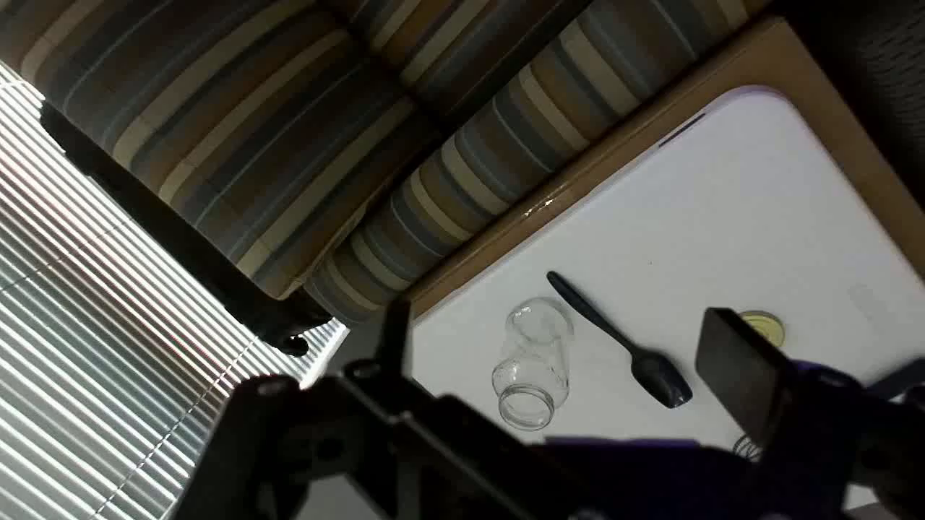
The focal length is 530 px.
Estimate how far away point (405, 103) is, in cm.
81.3
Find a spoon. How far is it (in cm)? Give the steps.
Position in the image: (656, 374)
Opposite edges: (553, 271), (684, 402)
Span in the image = √((684 - 553)² + (402 - 271)²) = 185 px
True span ≈ 24.7 cm
Distance from the camera = focal length × true span / span in the image = 530 × 24.7 / 185 = 70.8 cm
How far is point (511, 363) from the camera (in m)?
0.61
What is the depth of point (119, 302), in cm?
94.6
